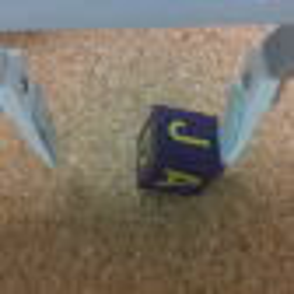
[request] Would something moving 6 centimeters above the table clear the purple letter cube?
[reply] Yes
